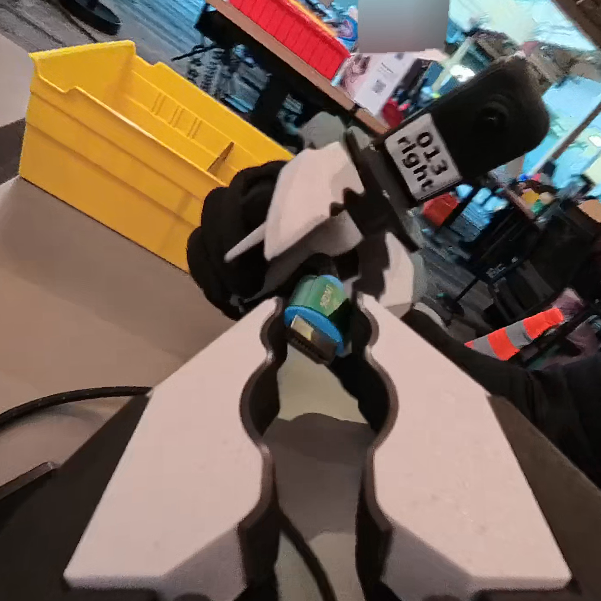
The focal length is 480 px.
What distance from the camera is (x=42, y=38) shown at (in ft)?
8.840

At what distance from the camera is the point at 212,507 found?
0.228 feet

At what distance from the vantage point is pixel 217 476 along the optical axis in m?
0.075

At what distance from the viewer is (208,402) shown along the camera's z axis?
0.092 m

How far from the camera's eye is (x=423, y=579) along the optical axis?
6.2 centimetres

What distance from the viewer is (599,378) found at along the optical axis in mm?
412

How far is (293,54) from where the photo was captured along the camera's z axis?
1630 millimetres

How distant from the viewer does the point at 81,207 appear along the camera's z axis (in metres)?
0.451
